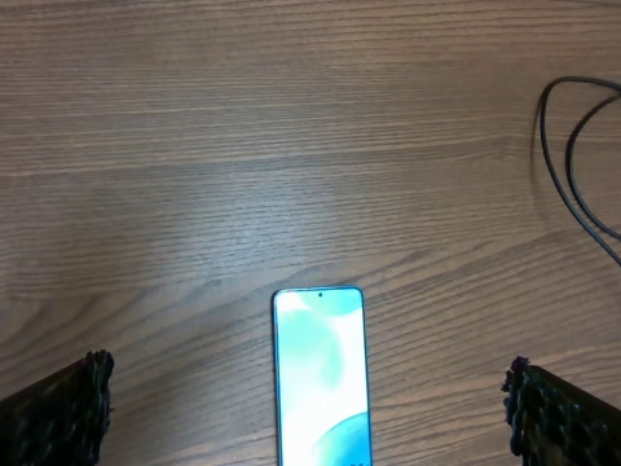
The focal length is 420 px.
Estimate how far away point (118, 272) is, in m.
0.30
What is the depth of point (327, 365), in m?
0.33
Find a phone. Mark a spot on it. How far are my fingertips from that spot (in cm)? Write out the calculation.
Where the fingertips would meet: pixel (308, 383), depth ≈ 9.5 cm
Phone: pixel (325, 426), depth ≈ 32.8 cm
Forward = object depth − fingertip depth = 32.8 − 9.5 = 23.3 cm
Right of the fingertips ≈ 1.1 cm
Down from the fingertips ≈ 11.7 cm
Total distance = √(forward² + right² + down²) = √(23.3² + 1.1² + 11.7²) = 26.1 cm
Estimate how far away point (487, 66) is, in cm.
42.5
